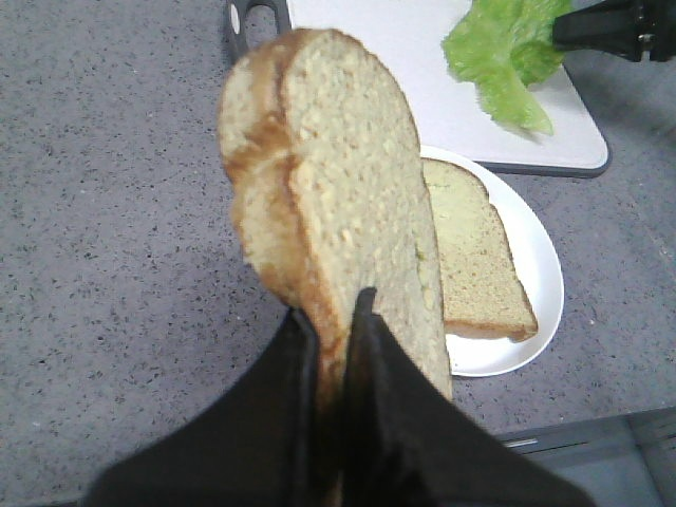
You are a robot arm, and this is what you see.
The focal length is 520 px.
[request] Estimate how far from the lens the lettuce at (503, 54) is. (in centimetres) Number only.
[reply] 50.3
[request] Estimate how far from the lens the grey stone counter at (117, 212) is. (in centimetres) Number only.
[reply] 32.3
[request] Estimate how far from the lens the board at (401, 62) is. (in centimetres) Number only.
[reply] 48.5
